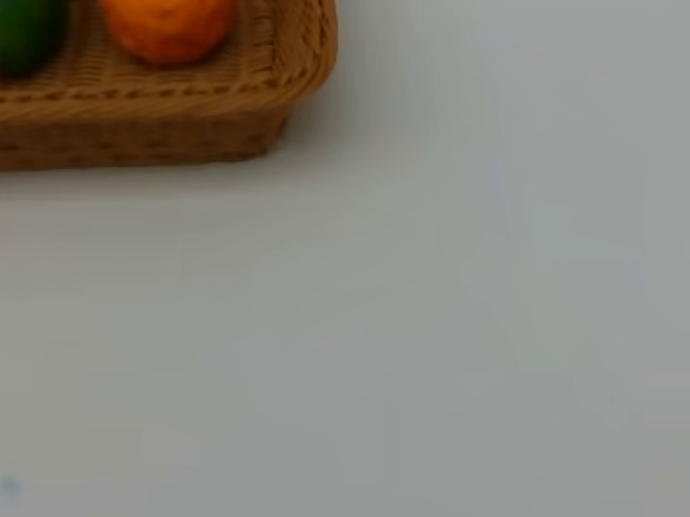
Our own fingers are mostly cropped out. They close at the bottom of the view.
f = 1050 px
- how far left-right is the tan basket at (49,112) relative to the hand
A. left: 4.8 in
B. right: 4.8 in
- A
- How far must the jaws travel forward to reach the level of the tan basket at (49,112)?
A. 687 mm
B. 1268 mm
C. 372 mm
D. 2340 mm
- C
